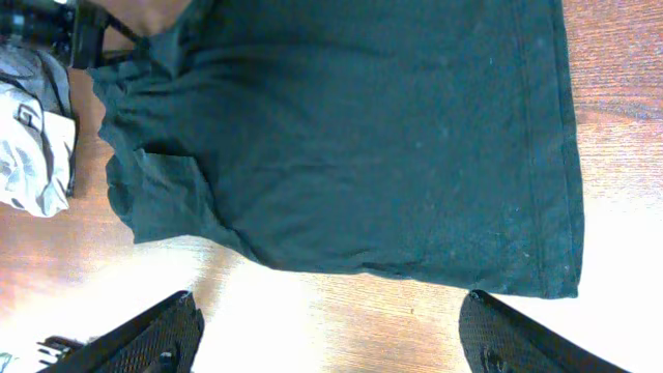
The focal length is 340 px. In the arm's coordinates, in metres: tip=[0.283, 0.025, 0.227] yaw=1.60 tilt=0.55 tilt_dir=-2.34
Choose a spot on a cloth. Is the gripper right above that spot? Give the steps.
Cloth: pixel (339, 134)
Going straight down, the gripper lands at: (429, 212)
Gap right in the picture ≈ -0.090 m
Gap up in the picture ≈ 0.076 m
Picture right, in the arm's axes = (cos(yaw), sin(yaw)) = (cos(1.60), sin(1.60)) = (-0.029, 1.000)
Picture up, in the arm's axes = (-sin(yaw), cos(yaw)) = (-1.000, -0.029)
Move = gap right · picture right + gap up · picture up = -0.090 · (-0.029, 1.000) + 0.076 · (-1.000, -0.029) = (-0.073, -0.092) m
Goal = tip + move = (0.283, 0.025) + (-0.073, -0.092) = (0.210, -0.067) m
Distance to move = √((-0.073)² + (-0.092)²) = 0.117 m
Lined up (within 0.02 m)? 0.117 ≥ 0.02, so no
